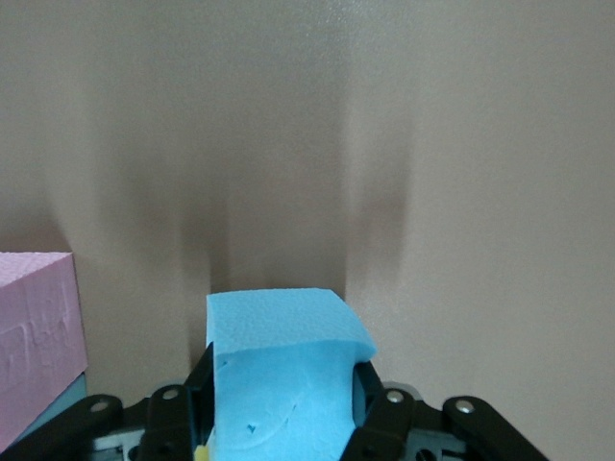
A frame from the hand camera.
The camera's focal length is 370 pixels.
sensor-to-spot at pixel column 264, row 413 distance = 123 mm
the spot at pixel column 244, row 135/the spot at pixel column 282, row 447 closer to camera = the spot at pixel column 282, row 447
the spot at pixel column 264, row 177 distance from the spot at pixel column 171, row 304 = 80 mm
the spot at pixel column 115, row 195 distance from lens = 174 mm
camera-to-spot at pixel column 589, row 234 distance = 180 mm
the spot at pixel column 264, row 177 depth value = 172 mm
viewer distance to the spot at pixel column 171, row 304 = 186 mm
point-to-point distance the spot at pixel column 244, row 135–the spot at pixel column 282, row 447 = 126 mm
